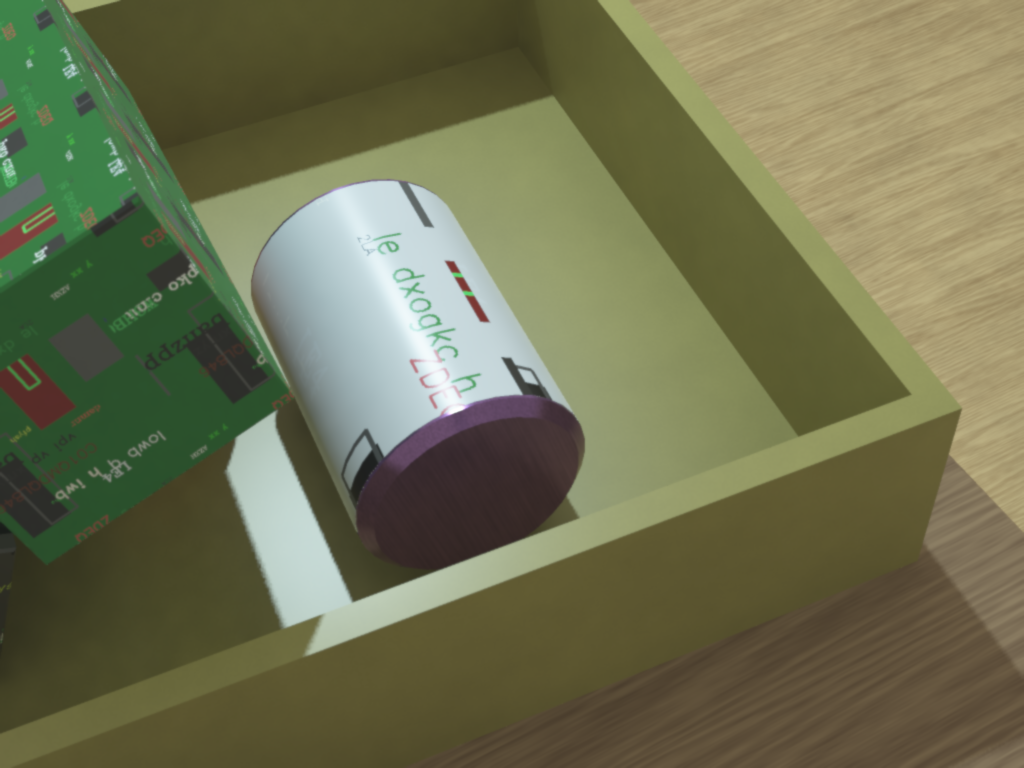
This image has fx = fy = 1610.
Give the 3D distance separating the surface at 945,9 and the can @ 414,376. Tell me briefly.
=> Straight line: 63.1 inches.
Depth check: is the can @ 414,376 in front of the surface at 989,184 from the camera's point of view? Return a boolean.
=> true
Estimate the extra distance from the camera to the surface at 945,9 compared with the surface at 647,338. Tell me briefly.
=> 52.7 inches more distance.
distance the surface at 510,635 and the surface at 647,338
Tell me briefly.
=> Estimated: 6.4 inches.
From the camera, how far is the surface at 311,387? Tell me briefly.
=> Depth: 19.3 inches.
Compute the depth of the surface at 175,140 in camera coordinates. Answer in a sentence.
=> The depth is 25.3 inches.
